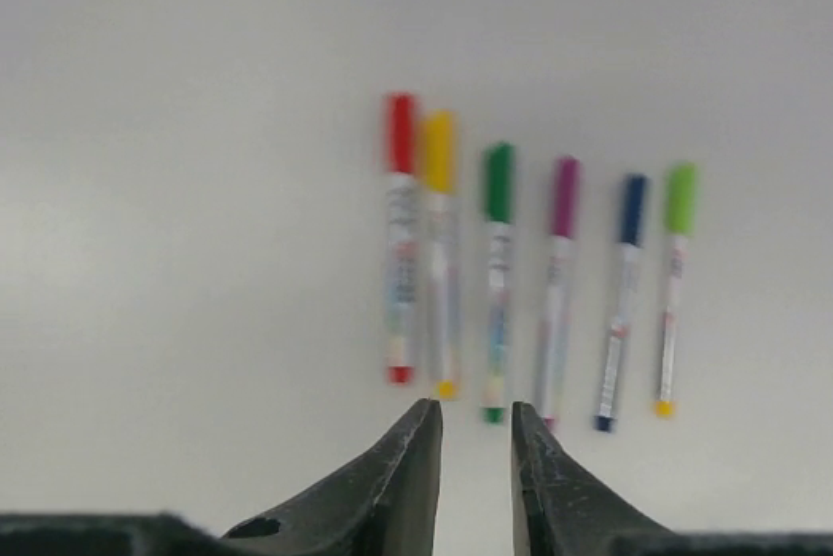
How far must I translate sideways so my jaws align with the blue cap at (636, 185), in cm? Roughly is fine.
7 cm to the right

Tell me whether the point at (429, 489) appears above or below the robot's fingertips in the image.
below

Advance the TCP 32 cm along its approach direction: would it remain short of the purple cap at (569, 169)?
no

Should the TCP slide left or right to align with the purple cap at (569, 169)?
right

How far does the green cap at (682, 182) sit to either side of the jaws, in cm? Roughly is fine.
10 cm to the right

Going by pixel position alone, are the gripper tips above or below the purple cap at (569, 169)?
below

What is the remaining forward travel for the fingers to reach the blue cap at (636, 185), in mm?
200 mm

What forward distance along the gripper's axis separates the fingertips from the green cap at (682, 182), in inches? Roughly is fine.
8 in

